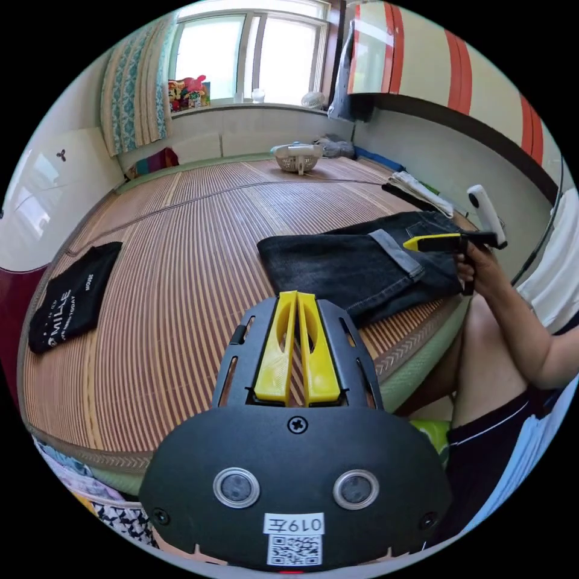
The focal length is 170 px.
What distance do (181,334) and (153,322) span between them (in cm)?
8.1

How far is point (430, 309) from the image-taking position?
1.189ft

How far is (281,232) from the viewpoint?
0.47 meters

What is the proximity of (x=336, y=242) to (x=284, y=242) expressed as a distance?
137 mm

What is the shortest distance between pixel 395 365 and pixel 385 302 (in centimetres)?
13.6

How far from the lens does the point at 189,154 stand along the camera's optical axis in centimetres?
126.4

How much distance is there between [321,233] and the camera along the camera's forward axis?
1.559ft

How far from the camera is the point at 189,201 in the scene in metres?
0.64

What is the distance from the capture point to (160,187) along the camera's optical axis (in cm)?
81.9

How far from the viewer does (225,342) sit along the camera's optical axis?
0.892 ft

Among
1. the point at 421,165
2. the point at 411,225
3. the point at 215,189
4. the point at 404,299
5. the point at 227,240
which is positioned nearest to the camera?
the point at 404,299

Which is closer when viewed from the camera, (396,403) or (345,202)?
(396,403)

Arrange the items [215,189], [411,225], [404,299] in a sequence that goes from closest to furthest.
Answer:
[404,299] < [411,225] < [215,189]

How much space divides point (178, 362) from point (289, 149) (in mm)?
1240

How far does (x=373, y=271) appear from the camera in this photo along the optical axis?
1.282 feet

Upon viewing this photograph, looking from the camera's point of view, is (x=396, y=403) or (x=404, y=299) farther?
(x=404, y=299)

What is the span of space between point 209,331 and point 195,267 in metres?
0.18

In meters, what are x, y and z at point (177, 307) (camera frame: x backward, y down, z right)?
(-0.303, 0.031, -0.243)

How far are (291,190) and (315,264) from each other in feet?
1.74

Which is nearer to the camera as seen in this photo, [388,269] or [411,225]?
[388,269]

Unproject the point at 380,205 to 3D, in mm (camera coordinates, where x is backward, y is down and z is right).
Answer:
(-702, -422, 427)

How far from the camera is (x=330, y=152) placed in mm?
1602

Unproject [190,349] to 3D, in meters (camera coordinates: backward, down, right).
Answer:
(-0.256, 0.101, -0.181)
